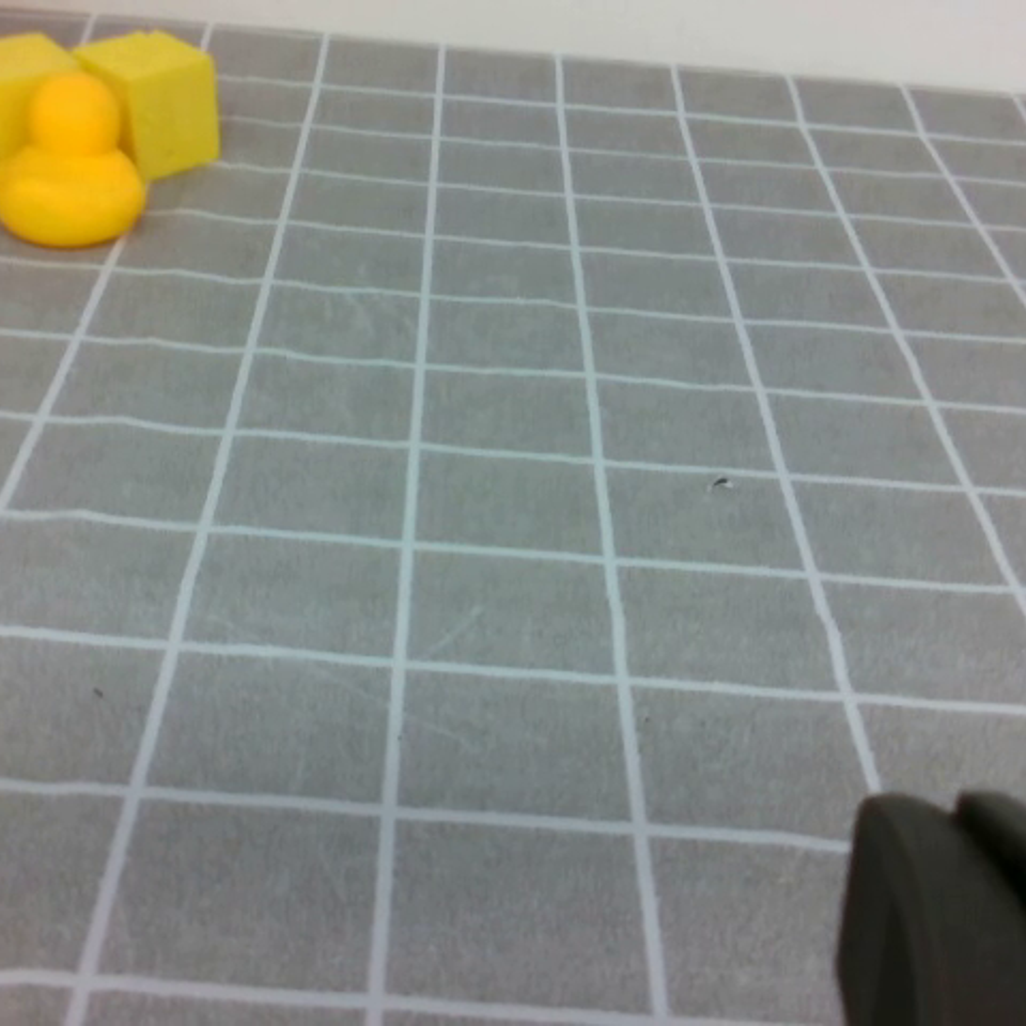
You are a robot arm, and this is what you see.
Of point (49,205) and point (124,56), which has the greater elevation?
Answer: It's point (124,56).
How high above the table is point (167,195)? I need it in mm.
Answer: Its height is 0 millimeters.
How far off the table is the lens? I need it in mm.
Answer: The camera is at 217 millimeters.
